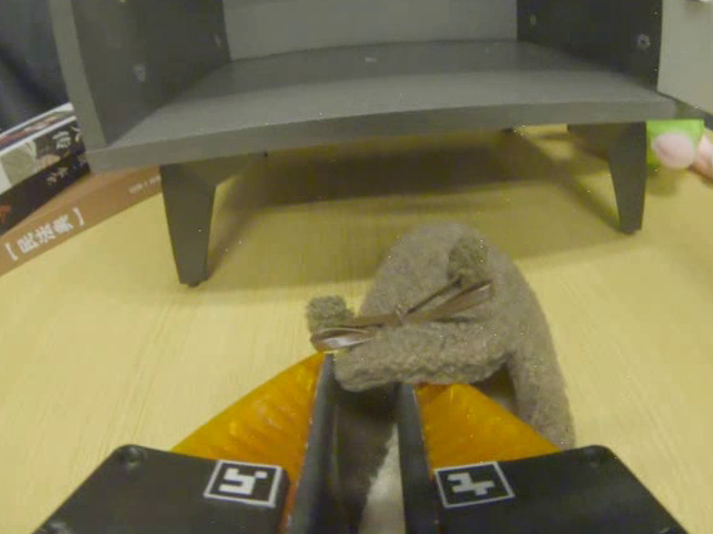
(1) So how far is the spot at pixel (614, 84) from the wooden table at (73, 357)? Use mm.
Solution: About 435 millimetres, straight-line.
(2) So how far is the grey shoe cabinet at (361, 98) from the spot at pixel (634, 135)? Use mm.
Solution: About 192 millimetres, straight-line.
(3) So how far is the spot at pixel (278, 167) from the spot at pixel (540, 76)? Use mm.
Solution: About 296 millimetres, straight-line.
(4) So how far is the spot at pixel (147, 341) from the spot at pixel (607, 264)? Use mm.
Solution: About 327 millimetres, straight-line.
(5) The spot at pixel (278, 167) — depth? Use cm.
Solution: About 42.8 centimetres.
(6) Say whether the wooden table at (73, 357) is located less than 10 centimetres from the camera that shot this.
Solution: No
